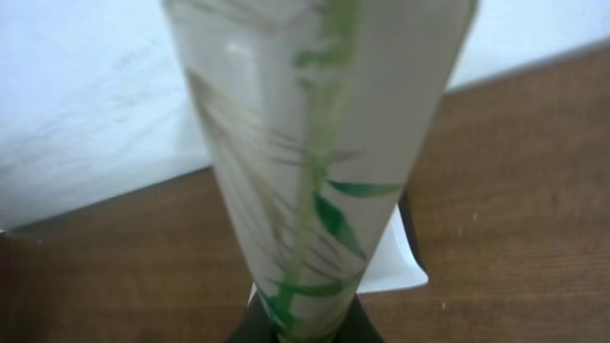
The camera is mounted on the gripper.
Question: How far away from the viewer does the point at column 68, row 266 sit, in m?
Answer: I'd estimate 0.463 m.

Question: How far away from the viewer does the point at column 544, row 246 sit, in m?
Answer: I'd estimate 0.177 m.

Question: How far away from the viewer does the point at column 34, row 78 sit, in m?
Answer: I'd estimate 0.230 m.

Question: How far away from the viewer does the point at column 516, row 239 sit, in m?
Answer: I'd estimate 0.185 m.

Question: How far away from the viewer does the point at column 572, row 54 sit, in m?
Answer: I'd estimate 0.206 m.

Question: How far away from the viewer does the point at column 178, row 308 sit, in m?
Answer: I'd estimate 0.312 m.

